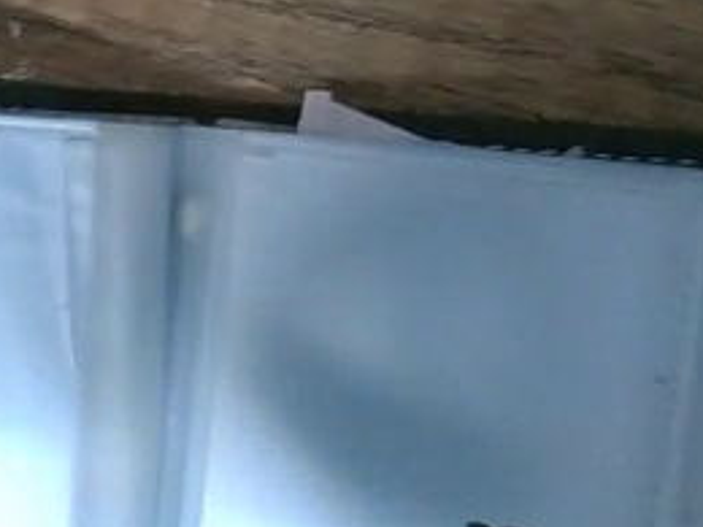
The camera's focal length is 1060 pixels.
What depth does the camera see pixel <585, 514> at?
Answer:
roughly 0.124 metres
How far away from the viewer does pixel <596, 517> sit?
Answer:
roughly 0.124 metres
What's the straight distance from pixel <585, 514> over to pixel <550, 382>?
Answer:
roughly 0.015 metres
